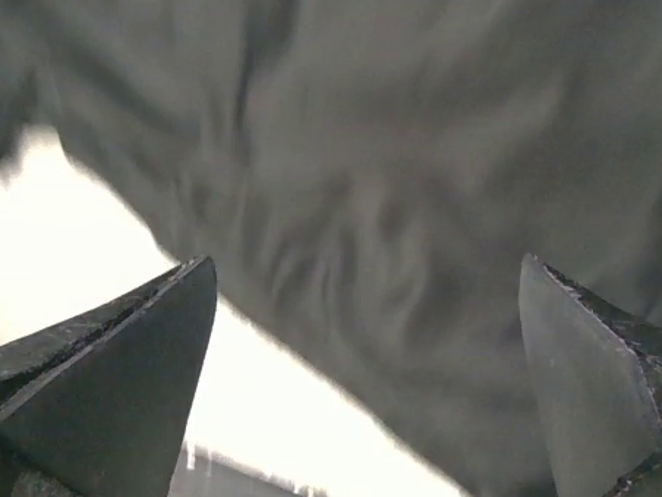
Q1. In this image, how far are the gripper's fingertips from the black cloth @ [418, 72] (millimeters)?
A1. Around 124 millimeters to the black cloth @ [418, 72].

